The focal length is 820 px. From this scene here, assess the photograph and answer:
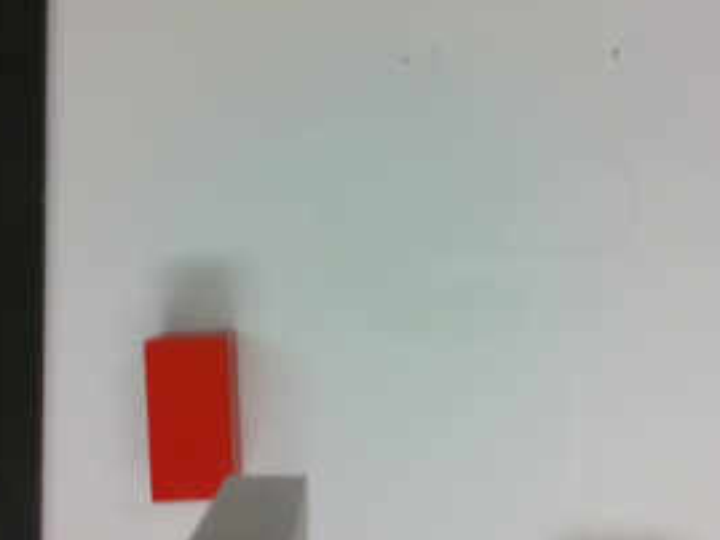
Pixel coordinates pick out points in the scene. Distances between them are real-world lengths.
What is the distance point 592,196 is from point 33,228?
0.214 metres

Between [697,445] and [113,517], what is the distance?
9.02 inches

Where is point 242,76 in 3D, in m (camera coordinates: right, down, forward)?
(-0.045, -0.074, 0.313)

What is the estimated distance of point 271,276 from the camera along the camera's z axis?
31.7cm

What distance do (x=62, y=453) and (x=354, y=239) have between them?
0.141 meters

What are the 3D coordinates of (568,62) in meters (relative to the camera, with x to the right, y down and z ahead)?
(0.079, -0.078, 0.315)

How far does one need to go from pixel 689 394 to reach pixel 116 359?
0.222 m

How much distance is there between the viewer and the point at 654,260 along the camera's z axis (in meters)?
0.318

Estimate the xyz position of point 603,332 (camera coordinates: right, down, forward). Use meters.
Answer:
(0.094, 0.024, 0.319)

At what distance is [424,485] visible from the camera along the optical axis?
1.053 feet

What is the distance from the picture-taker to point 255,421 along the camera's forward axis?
1.048 ft

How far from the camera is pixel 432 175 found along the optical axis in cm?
31.6

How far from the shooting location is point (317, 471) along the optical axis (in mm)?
321

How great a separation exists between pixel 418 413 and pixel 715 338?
118 mm

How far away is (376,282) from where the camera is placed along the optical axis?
1.041 feet

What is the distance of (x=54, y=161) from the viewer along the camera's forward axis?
31.4cm

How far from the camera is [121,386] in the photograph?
0.318 m

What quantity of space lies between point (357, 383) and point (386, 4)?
0.477 feet
